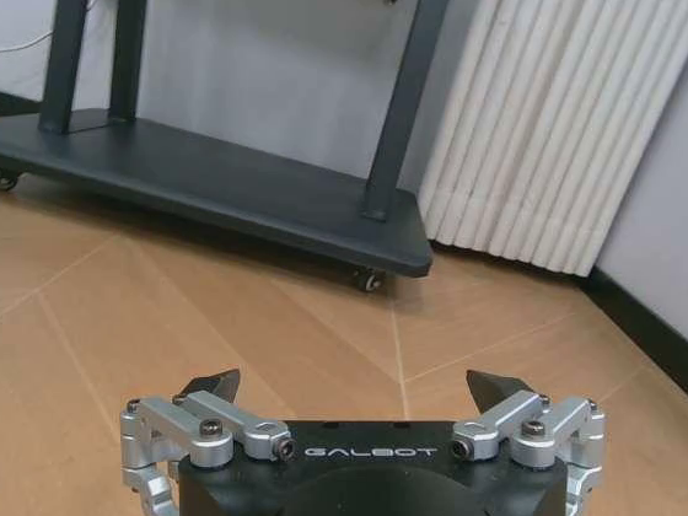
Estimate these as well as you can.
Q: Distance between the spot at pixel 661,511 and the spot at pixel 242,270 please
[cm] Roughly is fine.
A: I get 53 centimetres.
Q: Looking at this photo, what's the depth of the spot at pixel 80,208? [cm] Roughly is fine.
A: 71 centimetres from the camera.
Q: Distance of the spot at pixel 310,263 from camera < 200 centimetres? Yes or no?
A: Yes
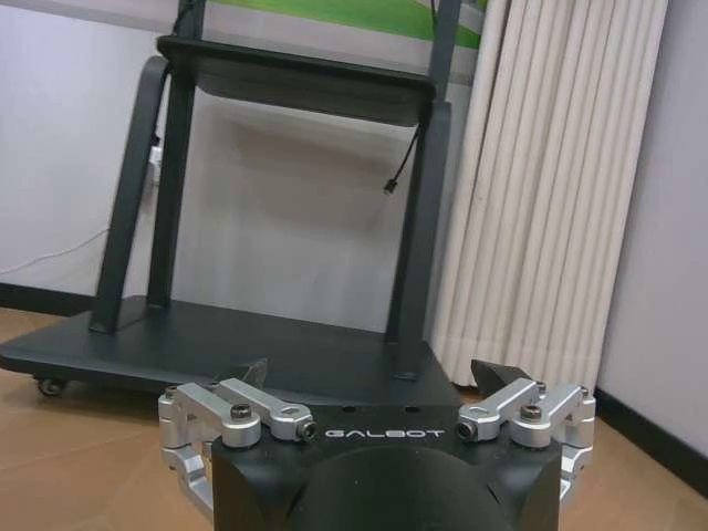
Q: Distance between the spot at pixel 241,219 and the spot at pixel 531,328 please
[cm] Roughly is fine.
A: I get 69 centimetres.
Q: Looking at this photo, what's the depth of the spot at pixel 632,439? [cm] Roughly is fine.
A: 82 centimetres from the camera.
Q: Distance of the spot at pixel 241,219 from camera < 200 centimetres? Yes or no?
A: Yes
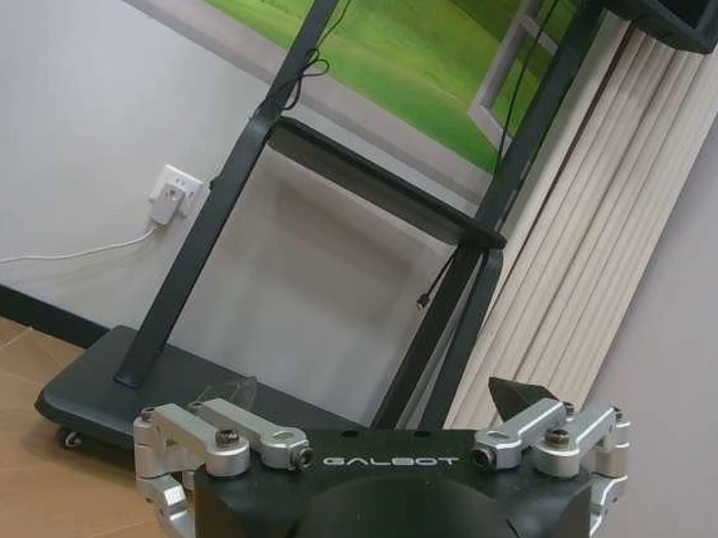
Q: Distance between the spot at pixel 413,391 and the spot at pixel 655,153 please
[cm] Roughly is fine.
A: I get 80 centimetres.
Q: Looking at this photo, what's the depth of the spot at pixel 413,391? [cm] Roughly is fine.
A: 108 centimetres from the camera.
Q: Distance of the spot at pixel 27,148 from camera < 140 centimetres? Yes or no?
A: Yes
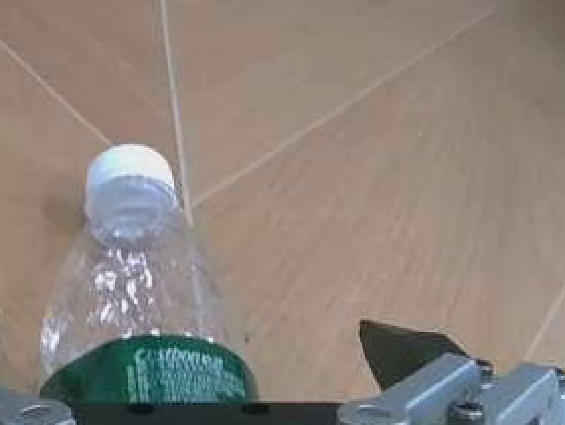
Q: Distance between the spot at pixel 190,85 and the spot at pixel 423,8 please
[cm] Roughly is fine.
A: I get 25 centimetres.
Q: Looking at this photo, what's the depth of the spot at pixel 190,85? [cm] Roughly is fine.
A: 37 centimetres from the camera.
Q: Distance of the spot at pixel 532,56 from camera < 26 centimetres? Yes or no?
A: No
